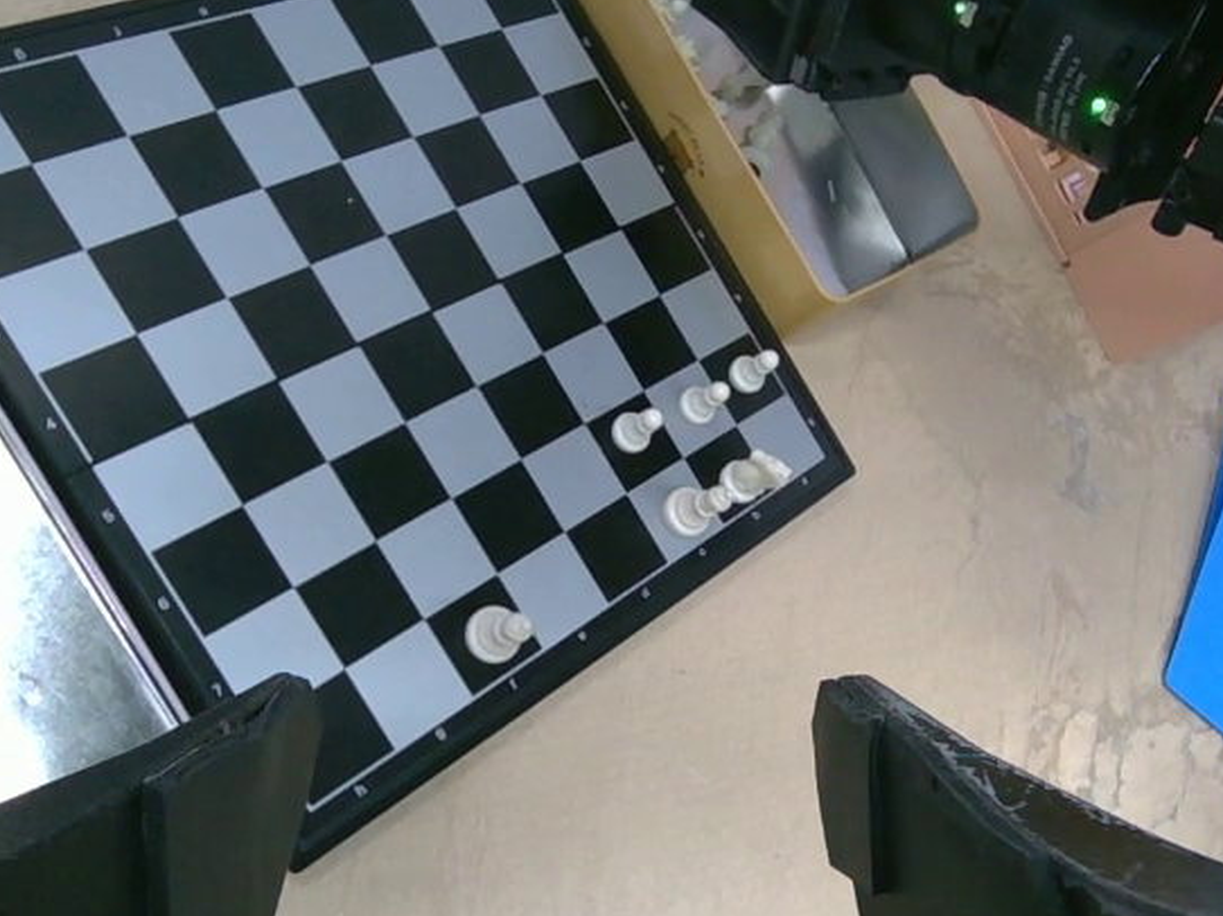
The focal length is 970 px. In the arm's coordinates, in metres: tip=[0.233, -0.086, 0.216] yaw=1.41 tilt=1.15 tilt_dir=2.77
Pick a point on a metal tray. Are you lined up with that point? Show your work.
Metal tray: at (19, 691)
Where the gripper would land if lowered vertically: (338, 752)
Error right in the image ≈ -0.096 m
Error up in the image ≈ 0.015 m
Image right, in the arm's axes = (cos(yaw), sin(yaw)) = (cos(1.41), sin(1.41)) = (0.160, 0.987)
Image up, in the arm's axes = (-sin(yaw), cos(yaw)) = (-0.987, 0.160)
Move = error right × image right + error up × image up = -0.096 × (0.160, 0.987) + 0.015 × (-0.987, 0.160) = (-0.030, -0.092) m
Goal = tip + move = (0.233, -0.086) + (-0.030, -0.092) = (0.203, -0.178) m
Distance to move = √((-0.030)² + (-0.092)²) = 0.097 m
Lined up (within 0.02 m)? 0.097 ≥ 0.02, so no
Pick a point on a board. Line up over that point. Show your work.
Board: at (298, 224)
Where the gripper would land if lowered vertically: (338, 752)
Error right in the image ≈ -0.033 m
Error up in the image ≈ 0.181 m
Image right, in the arm's axes = (cos(yaw), sin(yaw)) = (cos(1.41), sin(1.41)) = (0.160, 0.987)
Image up, in the arm's axes = (-sin(yaw), cos(yaw)) = (-0.987, 0.160)
Move = error right × image right + error up × image up = -0.033 × (0.160, 0.987) + 0.181 × (-0.987, 0.160) = (-0.184, -0.004) m
Goal = tip + move = (0.233, -0.086) + (-0.184, -0.004) = (0.049, -0.090) m
Distance to move = √((-0.184)² + (-0.004)²) = 0.184 m
Lined up to begin with (within 0.02 m)? 0.184 ≥ 0.02, so no
